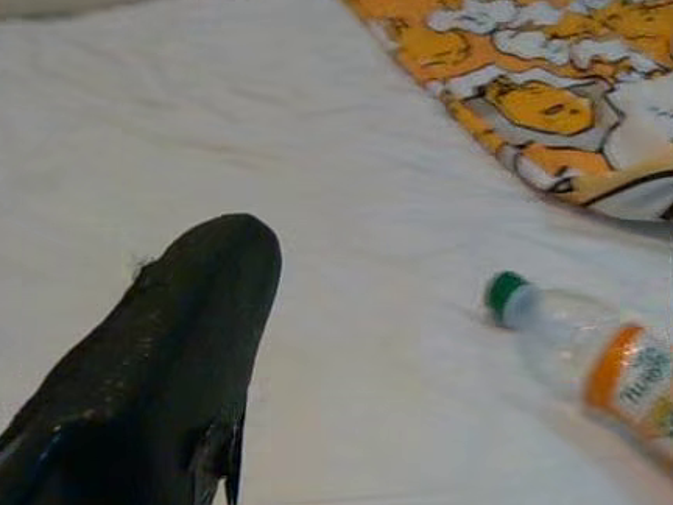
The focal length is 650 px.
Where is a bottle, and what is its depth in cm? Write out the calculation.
Location: (599, 362)
Opposite edges: (606, 418), (660, 342)
Apparent size = √((660 - 606)² + (418 - 342)²) = 93 px
Real size ≈ 5.2 cm
Distance = focal length × real size / apparent size = 650 × 5.2 / 93 = 36.3 cm
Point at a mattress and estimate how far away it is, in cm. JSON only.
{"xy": [408, 452], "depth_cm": 35.7}
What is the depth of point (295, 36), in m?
0.91
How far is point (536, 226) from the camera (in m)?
0.53
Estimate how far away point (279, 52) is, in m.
0.87
